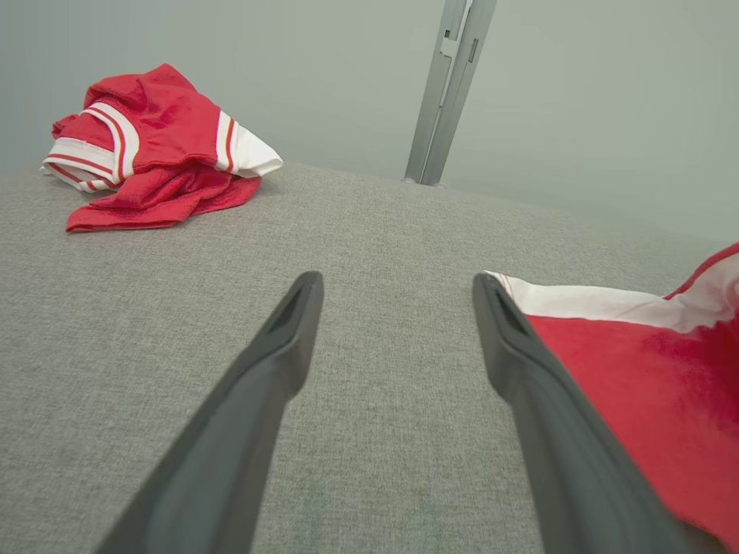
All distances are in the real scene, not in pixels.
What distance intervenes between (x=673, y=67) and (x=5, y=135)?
4.017ft

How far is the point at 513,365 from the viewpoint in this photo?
0.080 m

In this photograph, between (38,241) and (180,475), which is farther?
(38,241)

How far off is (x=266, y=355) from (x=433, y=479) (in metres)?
0.136

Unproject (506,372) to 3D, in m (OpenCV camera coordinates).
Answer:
(0.030, 0.021, 0.082)

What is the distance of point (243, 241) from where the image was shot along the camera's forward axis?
280mm

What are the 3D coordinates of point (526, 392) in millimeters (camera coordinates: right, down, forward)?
(31, 23, 74)

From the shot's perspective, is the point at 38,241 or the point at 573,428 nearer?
the point at 573,428

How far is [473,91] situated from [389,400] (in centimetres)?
61.0

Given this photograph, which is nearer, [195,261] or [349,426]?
[349,426]

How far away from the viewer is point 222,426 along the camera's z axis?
64 mm

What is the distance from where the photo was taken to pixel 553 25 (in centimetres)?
56.9

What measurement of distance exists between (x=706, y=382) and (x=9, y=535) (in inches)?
14.02

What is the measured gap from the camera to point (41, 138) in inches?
27.80

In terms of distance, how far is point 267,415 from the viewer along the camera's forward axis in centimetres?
7.1

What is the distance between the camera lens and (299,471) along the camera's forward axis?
0.170 meters

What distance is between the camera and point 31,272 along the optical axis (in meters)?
0.231

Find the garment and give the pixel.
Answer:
(663, 400)
